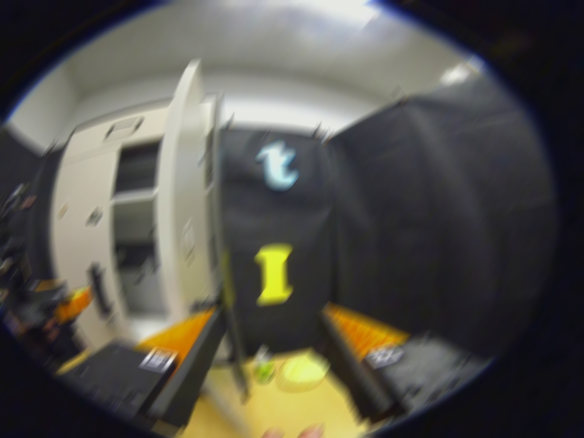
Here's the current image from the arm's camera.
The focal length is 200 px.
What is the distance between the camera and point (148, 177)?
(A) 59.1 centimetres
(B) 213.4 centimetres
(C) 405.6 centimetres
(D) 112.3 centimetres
A

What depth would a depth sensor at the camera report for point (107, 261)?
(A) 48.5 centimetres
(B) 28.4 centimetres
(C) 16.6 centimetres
B

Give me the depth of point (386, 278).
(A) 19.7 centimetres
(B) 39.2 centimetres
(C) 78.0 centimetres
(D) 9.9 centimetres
C

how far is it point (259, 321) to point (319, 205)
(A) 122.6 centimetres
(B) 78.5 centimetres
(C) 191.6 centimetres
B

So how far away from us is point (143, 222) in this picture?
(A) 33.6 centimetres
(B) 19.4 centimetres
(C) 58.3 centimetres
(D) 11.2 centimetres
C

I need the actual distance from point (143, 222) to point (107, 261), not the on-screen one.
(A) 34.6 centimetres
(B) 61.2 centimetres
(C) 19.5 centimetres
A

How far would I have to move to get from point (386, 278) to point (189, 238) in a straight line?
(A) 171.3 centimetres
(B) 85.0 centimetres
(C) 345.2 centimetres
B

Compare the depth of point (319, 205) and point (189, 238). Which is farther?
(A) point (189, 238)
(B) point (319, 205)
B

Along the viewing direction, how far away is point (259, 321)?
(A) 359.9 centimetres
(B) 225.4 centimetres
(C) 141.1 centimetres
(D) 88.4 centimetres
D

